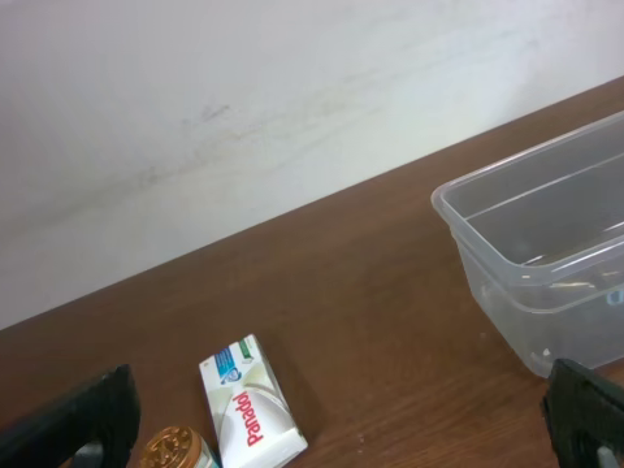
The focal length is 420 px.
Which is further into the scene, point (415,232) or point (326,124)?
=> point (326,124)
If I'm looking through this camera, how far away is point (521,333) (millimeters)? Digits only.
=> 237
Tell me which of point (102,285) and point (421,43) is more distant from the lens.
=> point (102,285)
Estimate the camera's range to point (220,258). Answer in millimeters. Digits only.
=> 599
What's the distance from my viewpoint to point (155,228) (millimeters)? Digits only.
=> 640
